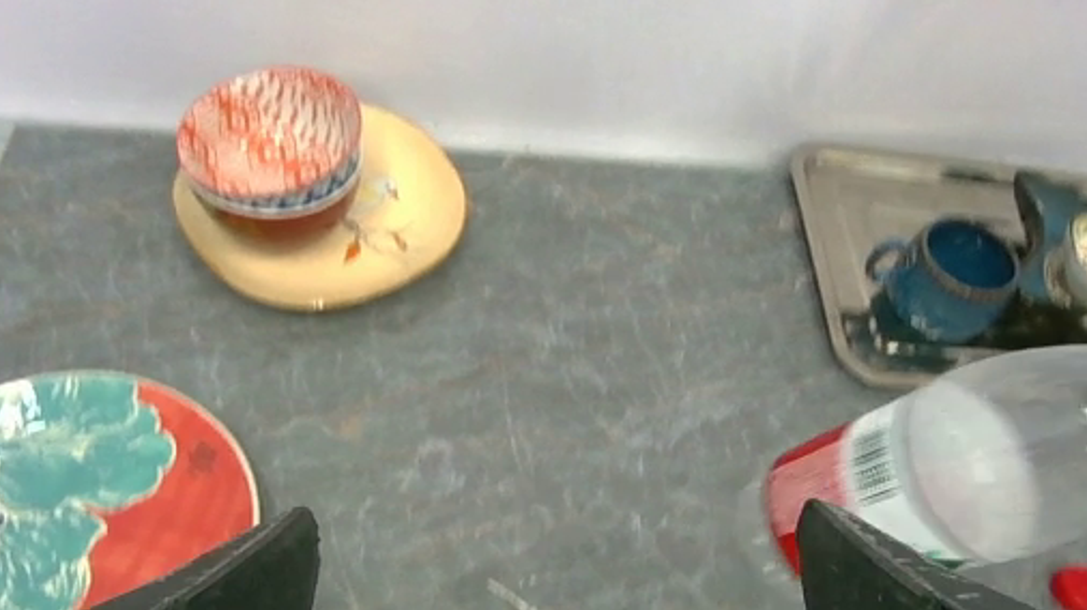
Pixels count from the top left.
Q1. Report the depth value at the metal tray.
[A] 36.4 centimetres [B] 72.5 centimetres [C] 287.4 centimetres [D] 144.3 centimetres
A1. [B] 72.5 centimetres

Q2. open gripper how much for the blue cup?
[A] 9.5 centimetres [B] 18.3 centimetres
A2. [A] 9.5 centimetres

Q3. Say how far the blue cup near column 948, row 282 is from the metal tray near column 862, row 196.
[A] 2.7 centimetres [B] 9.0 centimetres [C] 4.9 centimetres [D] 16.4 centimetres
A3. [D] 16.4 centimetres

